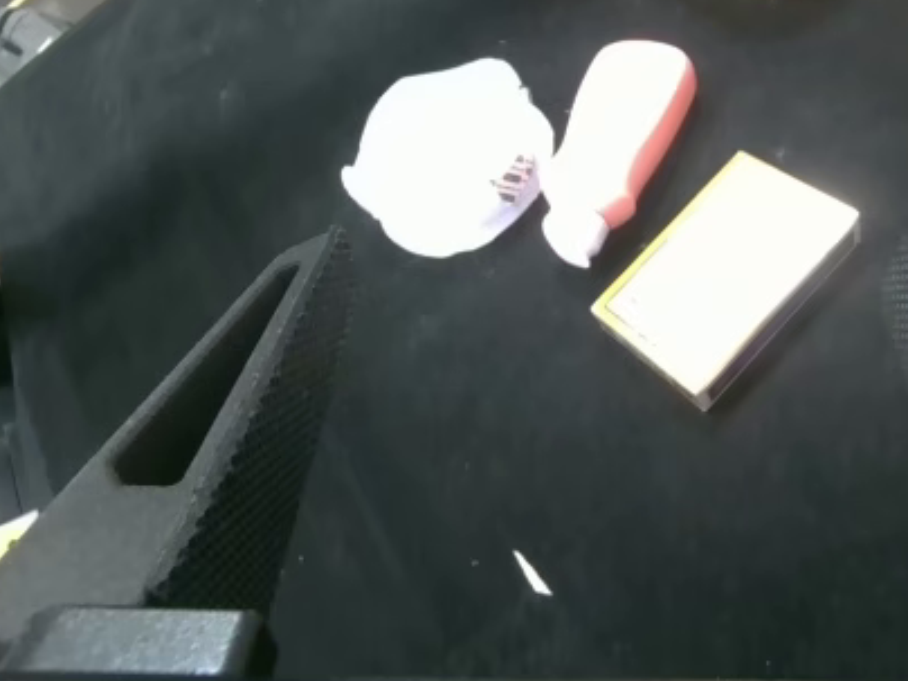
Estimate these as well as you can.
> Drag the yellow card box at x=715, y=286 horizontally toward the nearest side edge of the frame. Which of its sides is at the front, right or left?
right
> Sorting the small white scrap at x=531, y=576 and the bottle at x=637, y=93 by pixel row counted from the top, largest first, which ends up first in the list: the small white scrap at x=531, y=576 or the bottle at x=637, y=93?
the small white scrap
